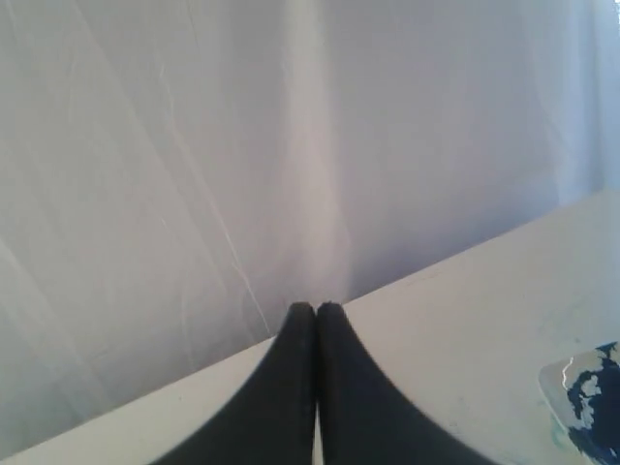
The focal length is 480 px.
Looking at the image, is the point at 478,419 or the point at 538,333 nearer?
the point at 478,419

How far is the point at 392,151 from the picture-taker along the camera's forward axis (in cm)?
81.4

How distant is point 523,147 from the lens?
3.000 feet

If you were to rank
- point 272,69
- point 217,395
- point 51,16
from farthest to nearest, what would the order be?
point 217,395
point 272,69
point 51,16

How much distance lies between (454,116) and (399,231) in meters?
0.227

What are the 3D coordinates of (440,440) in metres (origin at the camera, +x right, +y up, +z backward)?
(0.018, -0.031, -0.065)

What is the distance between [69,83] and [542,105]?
78.1cm

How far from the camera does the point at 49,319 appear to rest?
702 millimetres

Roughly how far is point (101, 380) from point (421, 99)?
693mm

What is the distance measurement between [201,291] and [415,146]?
436 mm

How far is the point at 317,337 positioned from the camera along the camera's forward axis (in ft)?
0.317

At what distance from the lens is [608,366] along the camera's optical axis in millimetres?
620

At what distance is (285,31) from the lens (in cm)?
66.6

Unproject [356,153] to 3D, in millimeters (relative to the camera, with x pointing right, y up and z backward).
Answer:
(80, 95, -790)

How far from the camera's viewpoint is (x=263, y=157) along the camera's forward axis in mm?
730

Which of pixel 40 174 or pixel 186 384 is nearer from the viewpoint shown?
pixel 40 174

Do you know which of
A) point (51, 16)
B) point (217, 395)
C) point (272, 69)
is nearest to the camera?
point (51, 16)

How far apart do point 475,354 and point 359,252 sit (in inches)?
10.49

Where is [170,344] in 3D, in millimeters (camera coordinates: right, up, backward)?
(-231, -222, -800)

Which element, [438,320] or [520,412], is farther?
[438,320]

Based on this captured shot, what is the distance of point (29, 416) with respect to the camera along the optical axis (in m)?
0.743

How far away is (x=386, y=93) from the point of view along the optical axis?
0.764 m

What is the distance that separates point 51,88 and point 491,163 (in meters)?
0.734
